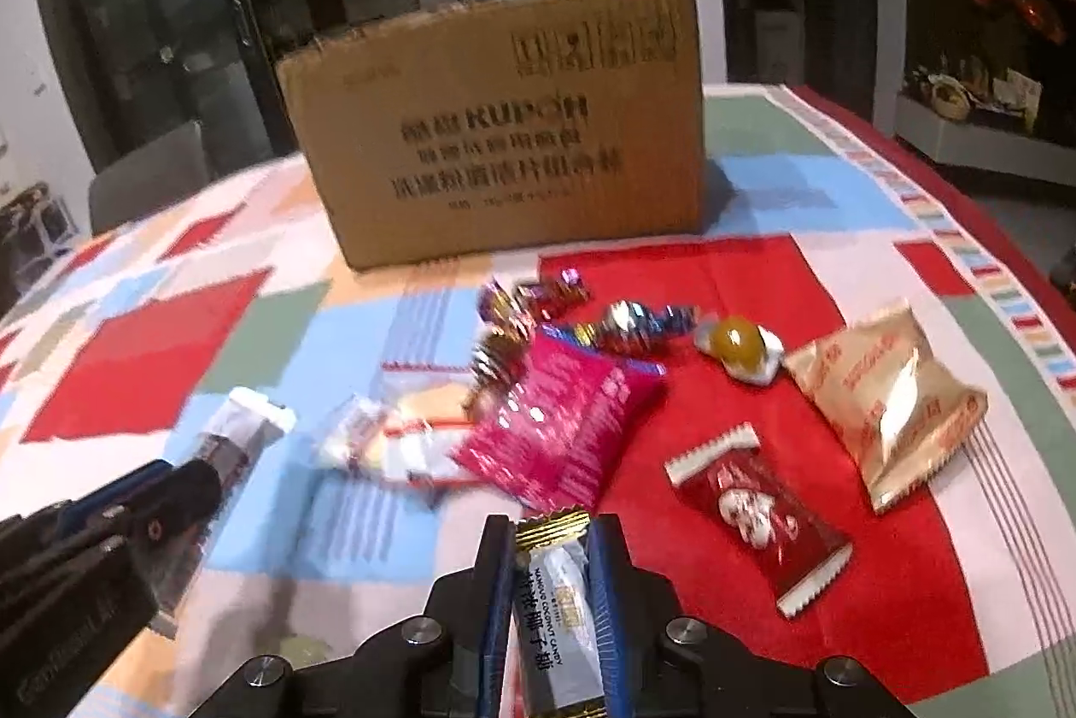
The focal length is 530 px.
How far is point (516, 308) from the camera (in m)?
0.262
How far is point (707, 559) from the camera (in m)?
0.163
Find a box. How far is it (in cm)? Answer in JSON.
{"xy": [550, 117], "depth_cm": 25.2}
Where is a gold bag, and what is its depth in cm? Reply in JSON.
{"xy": [891, 403], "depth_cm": 15.7}
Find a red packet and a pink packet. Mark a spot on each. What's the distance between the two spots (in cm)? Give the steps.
Red packet: pixel (725, 476), depth ≈ 16.6 cm
Pink packet: pixel (550, 445), depth ≈ 18.6 cm
Offset in the image plane ≈ 5.8 cm
Depth offset = 18.6 - 16.6 = 2.0 cm
Total distance = √(offset in the image plane² + depth offset²) = √(5.8² + 2.0²) = 6.1 cm
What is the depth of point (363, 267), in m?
0.329
